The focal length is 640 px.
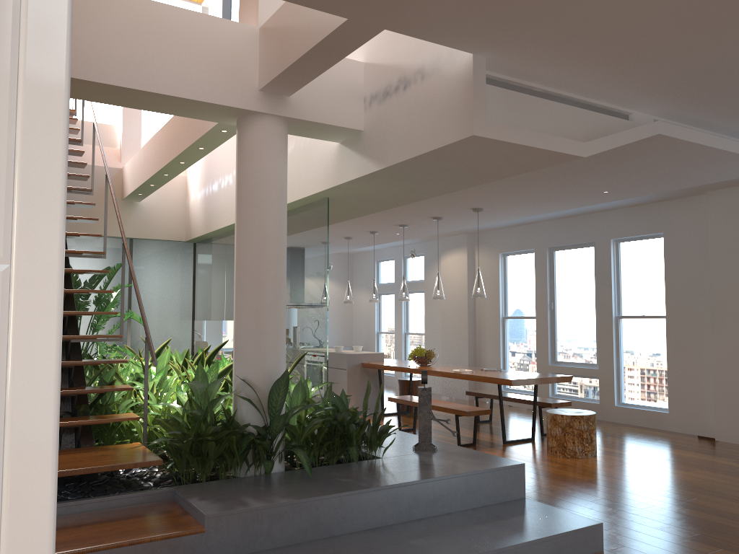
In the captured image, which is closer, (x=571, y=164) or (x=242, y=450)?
(x=242, y=450)

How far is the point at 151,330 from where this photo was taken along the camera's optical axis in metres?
7.78

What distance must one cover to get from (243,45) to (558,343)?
659 cm

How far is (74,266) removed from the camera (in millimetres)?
7372

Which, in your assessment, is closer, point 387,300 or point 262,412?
point 262,412

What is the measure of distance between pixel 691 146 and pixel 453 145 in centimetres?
208

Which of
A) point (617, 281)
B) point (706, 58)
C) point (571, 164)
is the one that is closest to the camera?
point (706, 58)

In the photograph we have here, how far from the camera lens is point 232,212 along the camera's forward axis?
6519mm

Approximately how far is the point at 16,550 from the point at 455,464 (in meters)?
3.92

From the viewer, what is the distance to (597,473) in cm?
539

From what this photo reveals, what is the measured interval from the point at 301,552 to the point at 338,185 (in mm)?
2530

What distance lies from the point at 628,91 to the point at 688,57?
0.52 meters

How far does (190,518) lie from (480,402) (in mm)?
7360

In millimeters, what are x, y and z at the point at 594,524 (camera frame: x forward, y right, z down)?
(3580, 1258, 1383)

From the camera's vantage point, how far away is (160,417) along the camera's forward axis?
4340 mm

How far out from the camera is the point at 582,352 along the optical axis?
28.4 feet

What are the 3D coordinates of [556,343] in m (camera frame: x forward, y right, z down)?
(9.05, 2.65, 0.93)

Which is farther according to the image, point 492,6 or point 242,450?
point 242,450

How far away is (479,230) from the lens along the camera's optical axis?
10.1 m

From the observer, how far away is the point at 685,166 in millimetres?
5141

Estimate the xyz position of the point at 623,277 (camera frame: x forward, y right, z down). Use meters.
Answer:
(8.21, 3.26, 0.00)

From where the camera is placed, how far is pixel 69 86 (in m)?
0.43

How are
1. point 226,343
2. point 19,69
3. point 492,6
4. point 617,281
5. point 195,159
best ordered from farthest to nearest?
point 617,281, point 226,343, point 195,159, point 492,6, point 19,69
